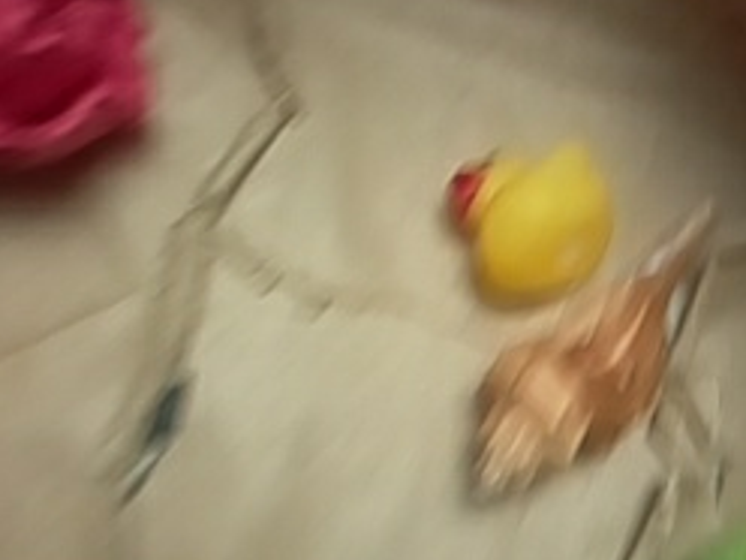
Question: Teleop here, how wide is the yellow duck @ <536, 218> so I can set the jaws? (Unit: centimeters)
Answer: 3.3 centimeters

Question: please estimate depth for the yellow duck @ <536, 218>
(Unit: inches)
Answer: 8.7 inches

